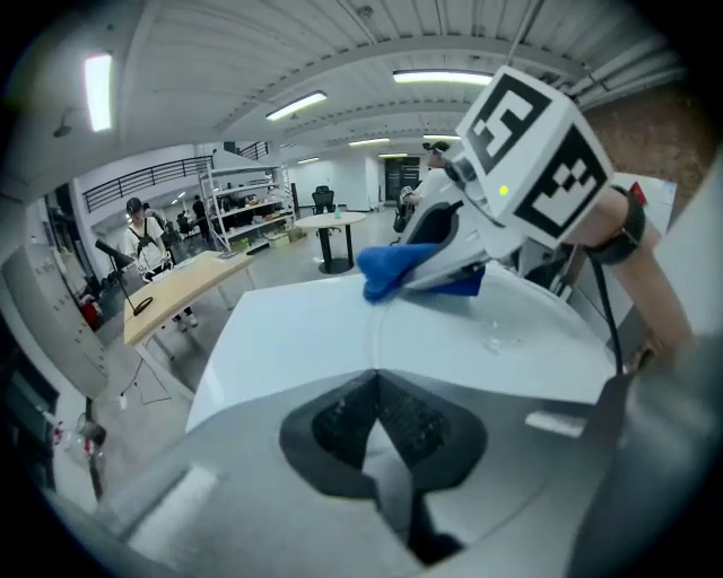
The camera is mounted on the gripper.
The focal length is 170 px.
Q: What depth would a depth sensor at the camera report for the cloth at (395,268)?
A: 0.16 meters or so.
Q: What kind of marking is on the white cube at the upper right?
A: Black and white square marker patterns
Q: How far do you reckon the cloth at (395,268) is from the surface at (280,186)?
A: About 4.67 meters apart.
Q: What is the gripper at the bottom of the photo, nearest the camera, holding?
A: Nothing
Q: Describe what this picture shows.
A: A wide fisheye view of a workshop-like room shows a white table, a second gripper holding a blue cloth, a cube with printed markers, and a person standing by a wooden desk in the background.
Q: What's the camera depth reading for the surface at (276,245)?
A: Around 3.52 meters.
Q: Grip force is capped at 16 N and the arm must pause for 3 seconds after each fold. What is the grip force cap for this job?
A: 16 N
